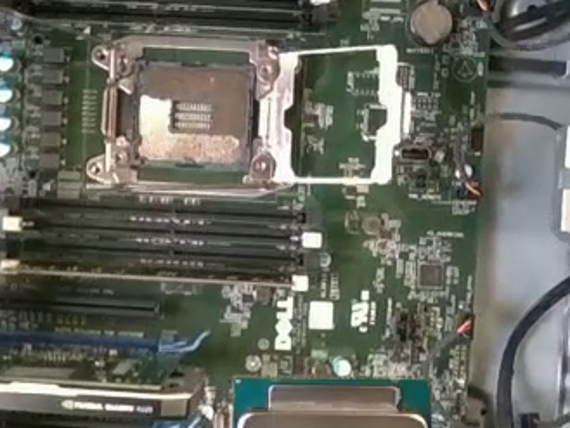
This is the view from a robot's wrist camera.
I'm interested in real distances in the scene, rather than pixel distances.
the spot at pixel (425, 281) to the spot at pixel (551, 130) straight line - 0.103 m
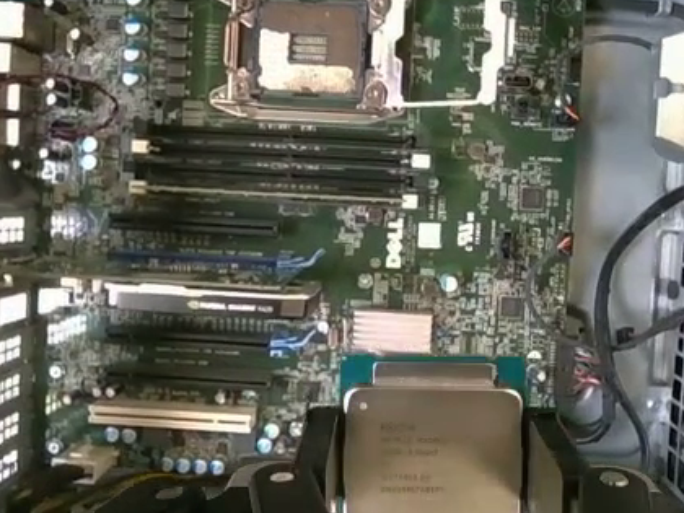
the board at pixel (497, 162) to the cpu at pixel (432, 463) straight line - 0.215 m
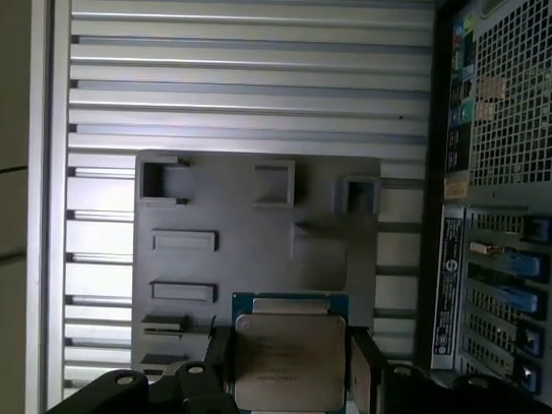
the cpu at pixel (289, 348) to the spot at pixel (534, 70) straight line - 0.216 m
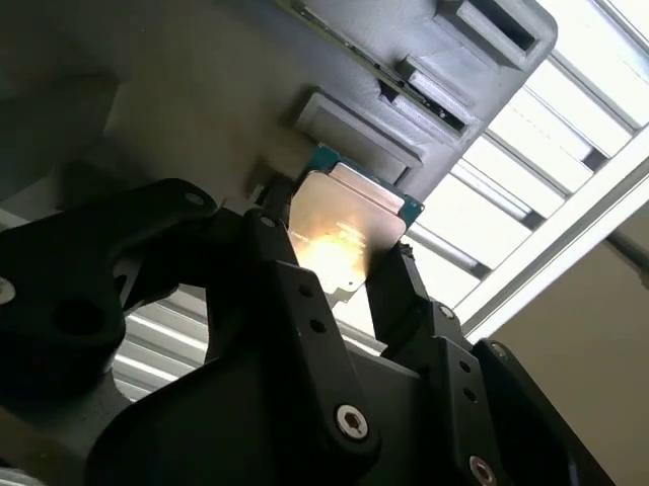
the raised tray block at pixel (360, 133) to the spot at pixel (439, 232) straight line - 0.078 m
